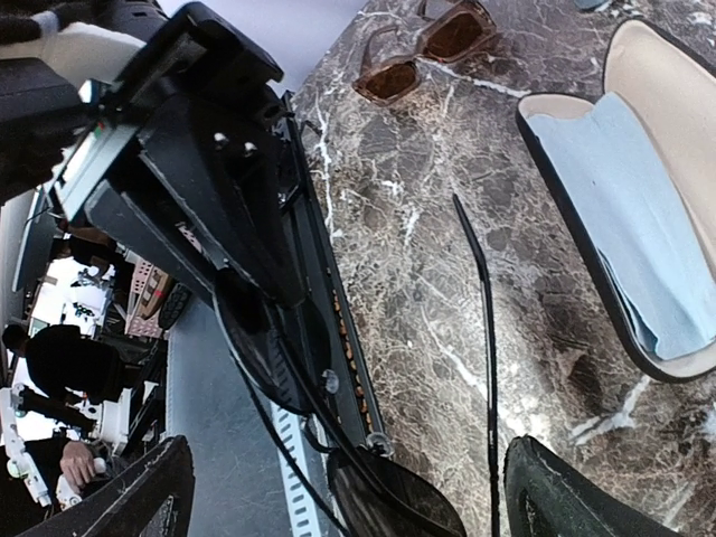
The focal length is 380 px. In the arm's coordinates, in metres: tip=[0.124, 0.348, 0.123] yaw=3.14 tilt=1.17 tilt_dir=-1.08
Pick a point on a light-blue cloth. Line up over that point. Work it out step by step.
Light-blue cloth: at (608, 165)
Spot straight below the gripper: (377, 463)
Offset right in the image: about 0.083 m
Offset up in the image: about 0.121 m
Image right, in the arm's axes = (cos(yaw), sin(yaw)) = (cos(3.14), sin(3.14)) = (-1.000, 0.002)
Image up, in the arm's axes = (-sin(yaw), cos(yaw)) = (-0.002, -1.000)
Move = offset right * image right + offset up * image up = 0.083 * (-1.000, 0.002) + 0.121 * (-0.002, -1.000) = (-0.083, -0.121) m
New position = tip + move = (0.124, 0.348) + (-0.083, -0.121) = (0.041, 0.227) m
Distance to move = sqrt((-0.083)^2 + (-0.121)^2) = 0.147 m
Lined up to begin with (within 0.02 m)? 0.147 >= 0.02, so no
